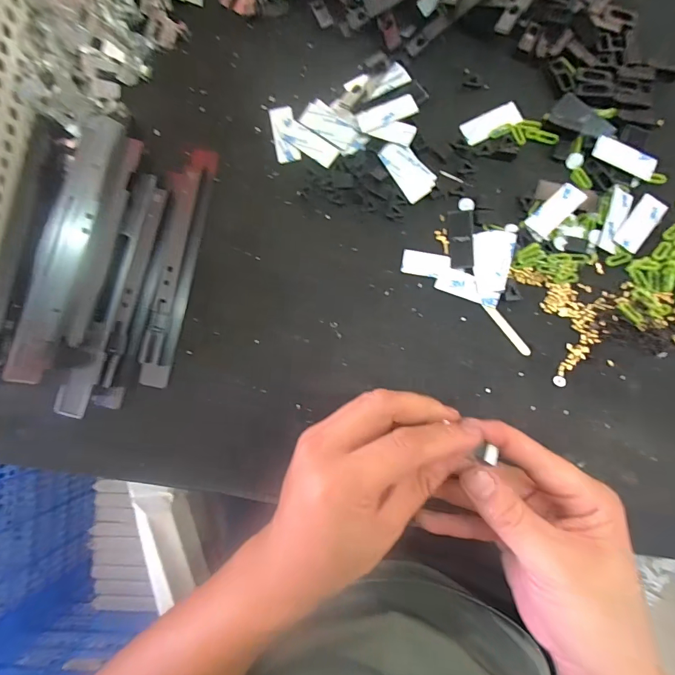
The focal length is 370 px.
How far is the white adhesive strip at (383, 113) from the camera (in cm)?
31.5
